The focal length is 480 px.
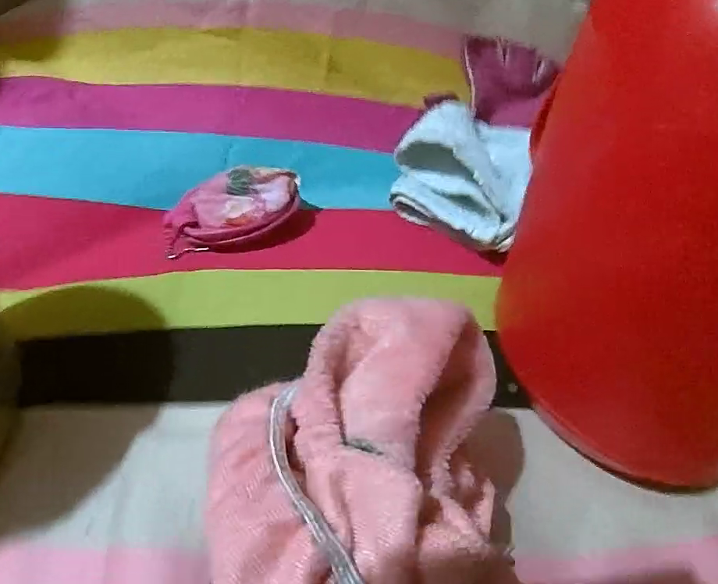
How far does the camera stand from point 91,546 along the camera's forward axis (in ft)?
0.38

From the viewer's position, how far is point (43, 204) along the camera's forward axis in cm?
25.3

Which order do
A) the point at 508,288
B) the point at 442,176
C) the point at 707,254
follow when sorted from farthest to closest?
the point at 442,176
the point at 508,288
the point at 707,254

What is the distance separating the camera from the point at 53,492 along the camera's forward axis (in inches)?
5.09

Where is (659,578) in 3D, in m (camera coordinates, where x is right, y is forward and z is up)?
(0.102, 0.115, -0.087)

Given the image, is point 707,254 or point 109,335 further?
point 109,335

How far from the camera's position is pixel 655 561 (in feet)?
0.39

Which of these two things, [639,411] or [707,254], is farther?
[639,411]

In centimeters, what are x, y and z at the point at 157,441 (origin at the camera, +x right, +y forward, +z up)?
(-7.0, 15.0, -5.0)

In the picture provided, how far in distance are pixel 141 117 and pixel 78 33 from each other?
0.334 ft

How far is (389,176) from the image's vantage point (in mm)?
319

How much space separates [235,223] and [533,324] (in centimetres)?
15.7

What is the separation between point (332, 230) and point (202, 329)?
10.0 cm

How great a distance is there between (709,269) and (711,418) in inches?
2.12

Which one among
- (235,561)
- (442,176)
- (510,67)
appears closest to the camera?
(235,561)

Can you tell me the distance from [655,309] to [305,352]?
0.425 feet

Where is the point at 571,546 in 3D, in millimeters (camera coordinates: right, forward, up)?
(69, 126, -77)

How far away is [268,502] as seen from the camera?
0.267 feet

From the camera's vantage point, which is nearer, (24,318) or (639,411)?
(639,411)

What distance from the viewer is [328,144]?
0.32m

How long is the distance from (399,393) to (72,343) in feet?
0.53

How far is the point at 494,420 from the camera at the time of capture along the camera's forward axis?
166 millimetres

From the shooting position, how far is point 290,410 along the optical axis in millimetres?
102
